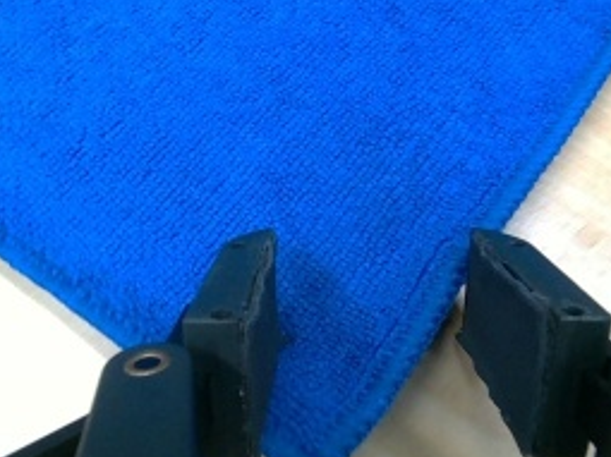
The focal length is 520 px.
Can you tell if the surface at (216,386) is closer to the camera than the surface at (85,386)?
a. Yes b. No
a.

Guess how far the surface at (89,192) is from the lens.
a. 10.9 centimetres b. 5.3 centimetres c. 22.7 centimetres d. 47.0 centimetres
a.

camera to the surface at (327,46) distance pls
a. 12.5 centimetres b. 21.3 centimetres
a.

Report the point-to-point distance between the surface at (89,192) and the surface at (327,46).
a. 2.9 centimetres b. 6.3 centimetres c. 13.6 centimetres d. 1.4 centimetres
b.

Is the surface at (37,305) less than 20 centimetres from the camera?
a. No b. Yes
b.

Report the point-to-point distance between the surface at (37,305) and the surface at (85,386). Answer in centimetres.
2.0 centimetres

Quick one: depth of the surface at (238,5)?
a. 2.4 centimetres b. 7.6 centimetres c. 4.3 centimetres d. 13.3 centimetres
d.

